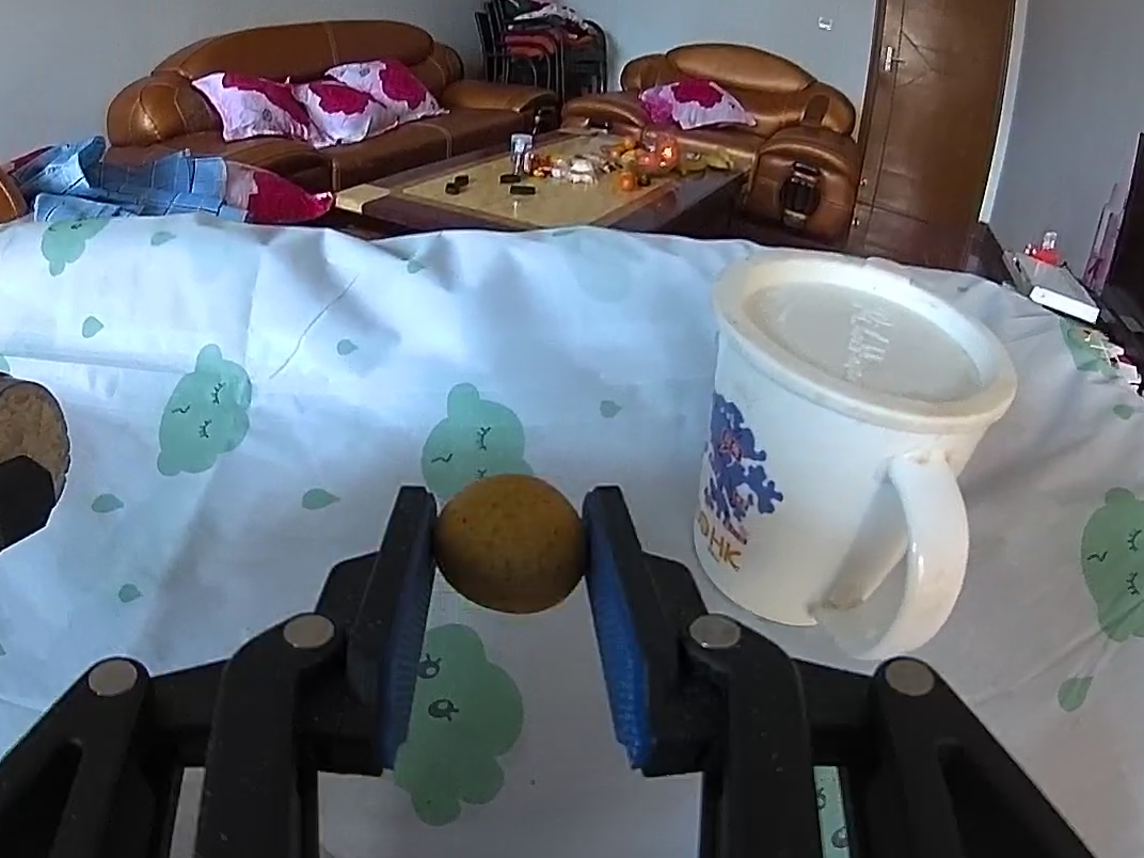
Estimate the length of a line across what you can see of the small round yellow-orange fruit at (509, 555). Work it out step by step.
Actual span ≈ 2.4 cm
Endpoints: (509, 475), (509, 613)
Span in the image = 613 − 475 = 138 px
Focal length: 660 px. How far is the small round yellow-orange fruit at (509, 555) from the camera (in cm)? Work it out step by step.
Distance = focal length × actual span ÷ span in the image = 660 × 2.4 ÷ 138 = 11.5 cm
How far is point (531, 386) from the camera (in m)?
0.267
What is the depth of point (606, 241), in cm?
30.6
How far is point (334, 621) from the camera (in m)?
0.082
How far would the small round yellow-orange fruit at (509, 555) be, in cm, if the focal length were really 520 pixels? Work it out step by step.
Distance = focal length × actual span ÷ span in the image = 520 × 2.4 ÷ 138 = 9.0 cm
